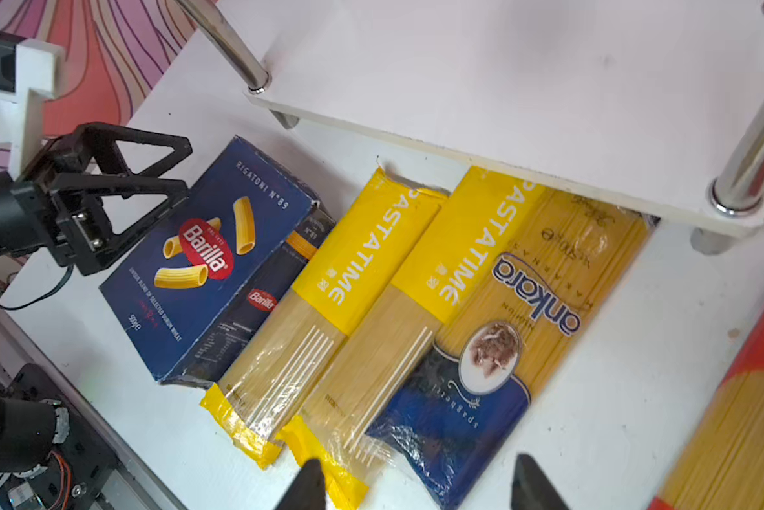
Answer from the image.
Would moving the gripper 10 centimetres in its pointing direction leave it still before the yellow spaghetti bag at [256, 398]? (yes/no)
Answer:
yes
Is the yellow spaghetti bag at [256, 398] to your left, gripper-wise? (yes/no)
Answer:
yes
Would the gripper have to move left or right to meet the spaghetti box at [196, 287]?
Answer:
left
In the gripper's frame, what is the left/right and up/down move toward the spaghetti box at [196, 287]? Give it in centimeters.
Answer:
left by 19.1 centimetres, down by 13.5 centimetres
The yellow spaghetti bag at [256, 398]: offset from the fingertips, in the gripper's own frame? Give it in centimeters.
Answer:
left by 13.1 centimetres, down by 20.8 centimetres, forward by 22.0 centimetres
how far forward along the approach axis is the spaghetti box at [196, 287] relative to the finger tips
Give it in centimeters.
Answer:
approximately 27.4 centimetres
